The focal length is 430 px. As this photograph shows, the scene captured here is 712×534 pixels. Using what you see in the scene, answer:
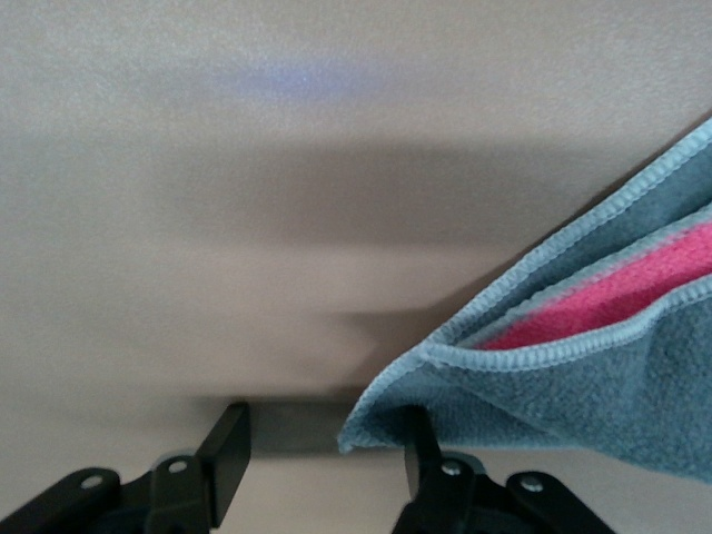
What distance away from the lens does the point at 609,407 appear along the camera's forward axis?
0.110 metres

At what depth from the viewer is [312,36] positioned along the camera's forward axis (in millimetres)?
116

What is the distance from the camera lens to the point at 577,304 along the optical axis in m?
0.127

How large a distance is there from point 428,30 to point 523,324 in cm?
8.8

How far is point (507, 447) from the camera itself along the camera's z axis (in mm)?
143

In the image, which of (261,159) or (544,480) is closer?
(544,480)

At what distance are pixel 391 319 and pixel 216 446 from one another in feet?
0.215

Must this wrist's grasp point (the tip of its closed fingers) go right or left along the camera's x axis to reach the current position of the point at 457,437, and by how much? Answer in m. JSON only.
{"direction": "right", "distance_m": 0.044}

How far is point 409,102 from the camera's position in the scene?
0.401 feet

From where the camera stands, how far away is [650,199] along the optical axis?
12.9 centimetres

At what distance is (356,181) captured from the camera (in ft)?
0.422

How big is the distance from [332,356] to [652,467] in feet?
0.317

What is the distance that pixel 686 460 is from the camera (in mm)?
112

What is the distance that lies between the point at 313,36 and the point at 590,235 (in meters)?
0.101

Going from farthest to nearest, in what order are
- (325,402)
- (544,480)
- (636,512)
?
(636,512)
(325,402)
(544,480)

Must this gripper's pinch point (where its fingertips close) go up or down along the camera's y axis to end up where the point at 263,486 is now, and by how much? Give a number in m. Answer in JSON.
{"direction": "down", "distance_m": 0.023}

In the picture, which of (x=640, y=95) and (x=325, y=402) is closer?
(x=640, y=95)

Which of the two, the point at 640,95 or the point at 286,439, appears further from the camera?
the point at 286,439

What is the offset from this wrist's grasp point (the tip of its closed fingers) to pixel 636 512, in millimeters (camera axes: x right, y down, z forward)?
(125, 40, 11)

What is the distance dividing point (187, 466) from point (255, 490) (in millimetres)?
60

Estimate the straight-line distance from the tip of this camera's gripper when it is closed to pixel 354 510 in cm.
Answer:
3.7

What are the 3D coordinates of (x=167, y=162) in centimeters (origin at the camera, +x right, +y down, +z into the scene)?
(-5.6, -3.1, 12.5)

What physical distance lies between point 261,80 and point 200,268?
5.9cm

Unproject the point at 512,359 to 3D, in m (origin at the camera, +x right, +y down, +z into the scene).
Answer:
(0.038, 0.023, 0.106)

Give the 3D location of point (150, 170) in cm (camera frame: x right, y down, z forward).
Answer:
(-6.1, -2.9, 12.5)

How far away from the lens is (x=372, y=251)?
0.136 m

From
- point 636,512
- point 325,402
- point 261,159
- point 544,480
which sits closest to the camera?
point 544,480
